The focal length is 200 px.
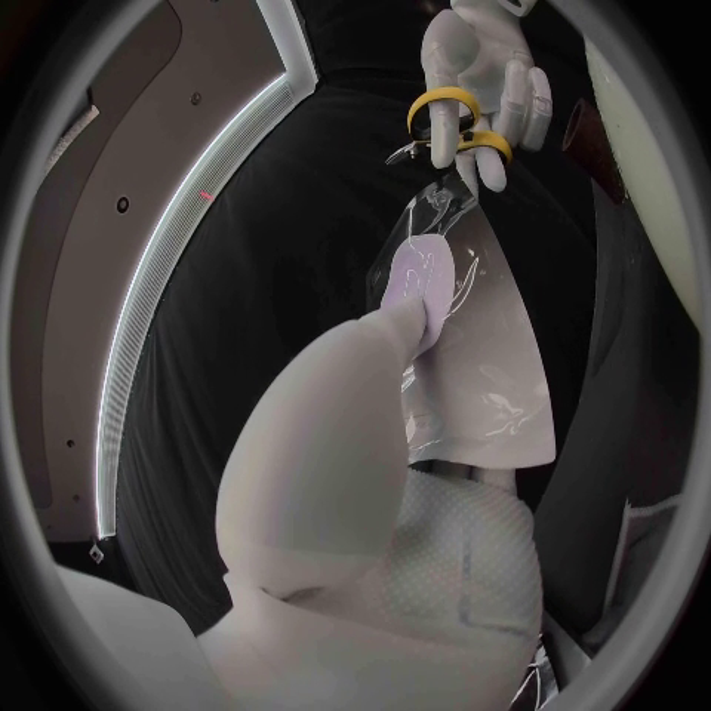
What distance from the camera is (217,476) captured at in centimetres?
53.9

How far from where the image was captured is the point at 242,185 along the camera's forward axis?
747 millimetres

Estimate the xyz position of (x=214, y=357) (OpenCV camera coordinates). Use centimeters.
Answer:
(-49.9, 0.6, 60.1)

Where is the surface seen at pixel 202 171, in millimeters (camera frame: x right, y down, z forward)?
(-793, -758, 681)

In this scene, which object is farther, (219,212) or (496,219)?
(219,212)

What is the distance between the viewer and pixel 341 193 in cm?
60.2

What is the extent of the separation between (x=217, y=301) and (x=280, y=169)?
0.53m

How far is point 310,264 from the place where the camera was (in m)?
0.58

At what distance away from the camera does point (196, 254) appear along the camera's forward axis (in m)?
0.74

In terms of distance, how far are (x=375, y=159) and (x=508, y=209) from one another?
48.1 centimetres

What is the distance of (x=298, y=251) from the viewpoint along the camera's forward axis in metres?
0.59

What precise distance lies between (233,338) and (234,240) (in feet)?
1.14

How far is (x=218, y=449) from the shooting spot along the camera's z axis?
547 millimetres

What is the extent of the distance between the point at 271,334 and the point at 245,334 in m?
0.11

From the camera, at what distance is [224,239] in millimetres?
697

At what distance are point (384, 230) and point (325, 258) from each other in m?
0.19

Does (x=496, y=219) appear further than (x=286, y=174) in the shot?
No

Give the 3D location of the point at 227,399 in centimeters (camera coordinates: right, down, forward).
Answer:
(-41.6, 11.2, 56.5)

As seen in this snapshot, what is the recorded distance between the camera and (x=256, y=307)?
1.945 feet

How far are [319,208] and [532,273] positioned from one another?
69.0cm
